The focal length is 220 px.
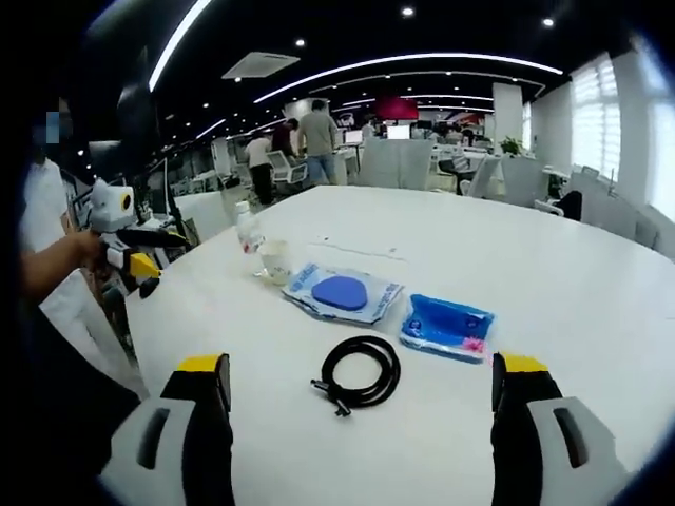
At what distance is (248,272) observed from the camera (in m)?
0.533

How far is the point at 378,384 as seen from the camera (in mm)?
259

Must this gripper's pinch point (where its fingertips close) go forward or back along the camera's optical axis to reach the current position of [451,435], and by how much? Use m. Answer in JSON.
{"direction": "forward", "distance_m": 0.054}

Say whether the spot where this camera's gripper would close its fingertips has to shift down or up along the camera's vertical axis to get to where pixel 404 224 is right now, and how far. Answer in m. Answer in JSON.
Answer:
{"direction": "up", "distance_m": 0.160}

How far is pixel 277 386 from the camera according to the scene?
266 millimetres

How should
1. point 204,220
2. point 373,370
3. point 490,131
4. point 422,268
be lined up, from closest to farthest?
point 373,370 < point 422,268 < point 204,220 < point 490,131

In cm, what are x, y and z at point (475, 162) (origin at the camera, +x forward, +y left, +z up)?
(226.7, -146.2, 114.7)

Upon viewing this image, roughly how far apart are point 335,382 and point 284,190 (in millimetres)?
3769

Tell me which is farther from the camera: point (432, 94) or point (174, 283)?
point (432, 94)

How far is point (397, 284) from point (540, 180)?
7.132ft

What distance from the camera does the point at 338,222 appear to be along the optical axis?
75.1 cm

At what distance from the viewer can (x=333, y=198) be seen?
101.9cm

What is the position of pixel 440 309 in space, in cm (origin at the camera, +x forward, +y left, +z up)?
(31.4, -12.8, -8.0)

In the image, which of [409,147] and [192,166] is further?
[192,166]

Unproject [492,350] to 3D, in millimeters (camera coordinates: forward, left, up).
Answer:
(277, -212, -146)

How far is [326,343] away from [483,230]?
57.9 cm

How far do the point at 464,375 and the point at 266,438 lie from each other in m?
0.280

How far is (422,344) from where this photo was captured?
30.7cm

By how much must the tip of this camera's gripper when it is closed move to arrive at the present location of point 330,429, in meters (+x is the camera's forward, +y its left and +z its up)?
(0.083, 0.042, -0.157)

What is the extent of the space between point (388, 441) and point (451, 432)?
7.7 cm

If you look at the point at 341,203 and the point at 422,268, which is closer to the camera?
the point at 422,268

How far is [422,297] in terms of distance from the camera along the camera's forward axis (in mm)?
330

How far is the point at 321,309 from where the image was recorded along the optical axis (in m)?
0.393

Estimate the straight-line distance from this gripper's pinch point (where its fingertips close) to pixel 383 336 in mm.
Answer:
223

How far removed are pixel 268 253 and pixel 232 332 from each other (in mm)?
177

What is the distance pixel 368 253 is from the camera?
0.562m

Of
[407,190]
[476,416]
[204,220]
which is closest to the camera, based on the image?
[476,416]
